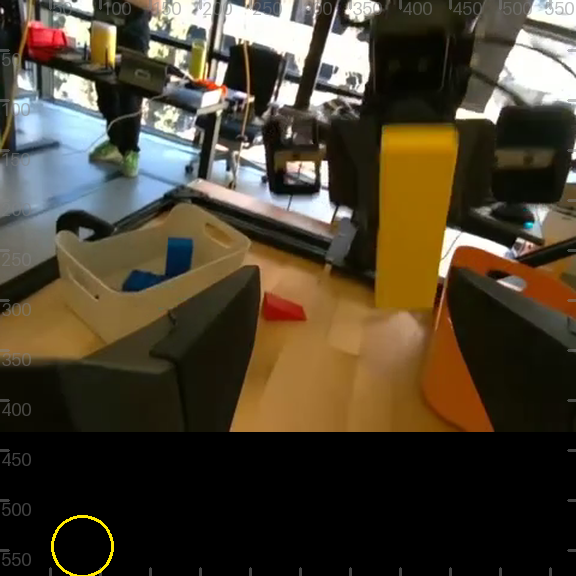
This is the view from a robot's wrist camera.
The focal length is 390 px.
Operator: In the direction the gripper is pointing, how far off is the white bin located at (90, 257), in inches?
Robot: 12.5
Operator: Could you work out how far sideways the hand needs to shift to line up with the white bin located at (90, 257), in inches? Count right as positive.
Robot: -11.0
